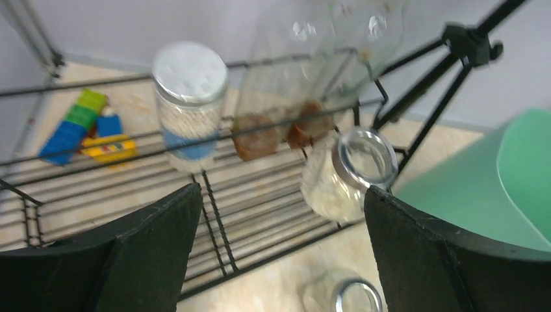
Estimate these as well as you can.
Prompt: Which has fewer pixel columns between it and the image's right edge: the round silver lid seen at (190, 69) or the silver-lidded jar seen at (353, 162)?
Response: The silver-lidded jar.

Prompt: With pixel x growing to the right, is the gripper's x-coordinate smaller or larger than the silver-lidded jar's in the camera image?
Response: Smaller.

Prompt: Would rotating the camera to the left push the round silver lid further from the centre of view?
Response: No.

